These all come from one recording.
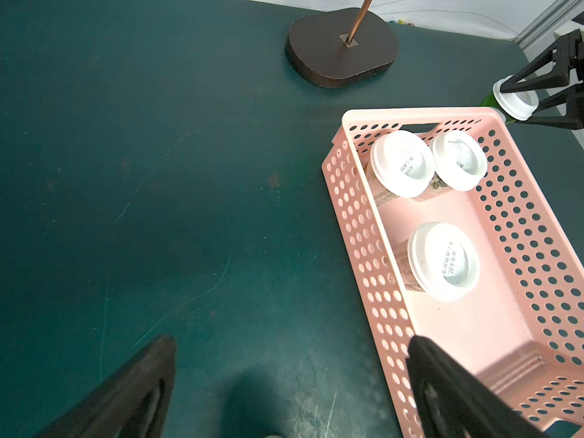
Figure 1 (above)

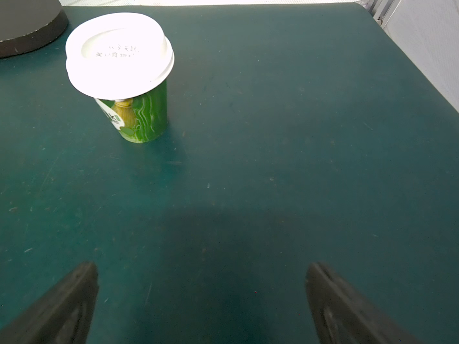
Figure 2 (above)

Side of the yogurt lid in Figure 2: left.
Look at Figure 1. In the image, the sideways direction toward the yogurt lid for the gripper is right.
